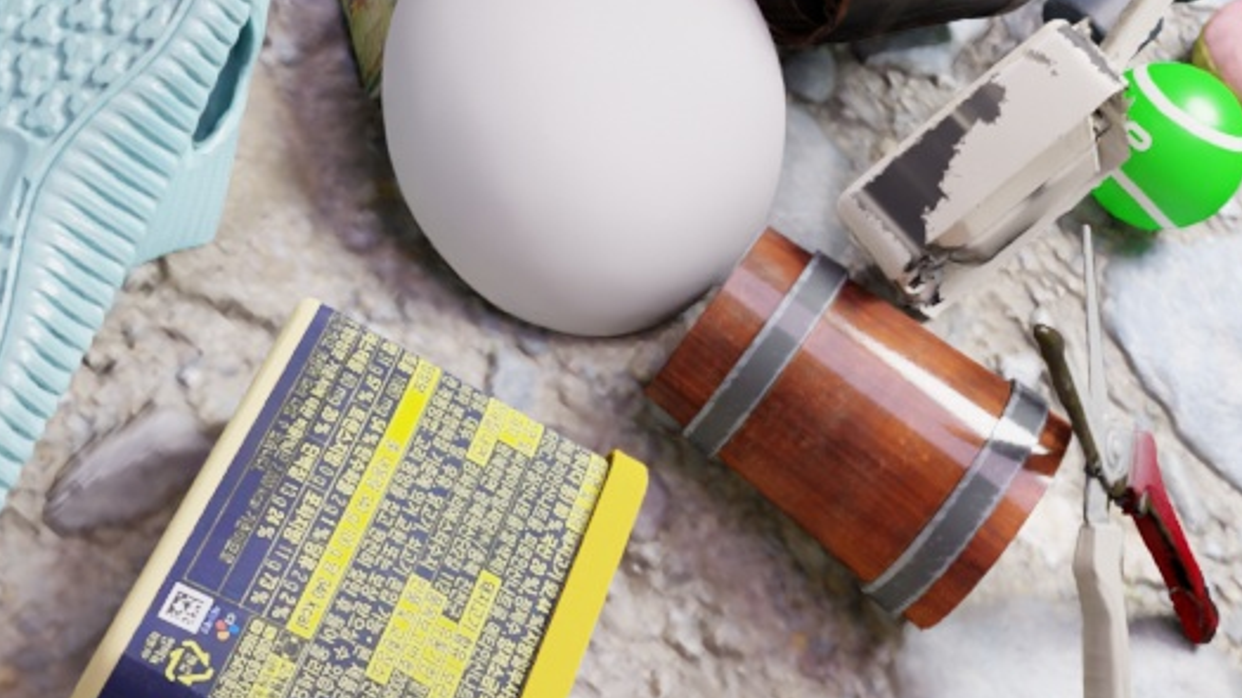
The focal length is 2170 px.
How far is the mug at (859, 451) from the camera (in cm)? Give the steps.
Opposite edges: (708, 302), (1011, 541)
Physical size: about 12.3 cm
Size in pixels = sqrt((1011 - 708)^2 + (541 - 302)^2) = 386 px
Depth = focal length * physical size / size in pixels = 2170 * 12.3 / 386 = 69.1 cm
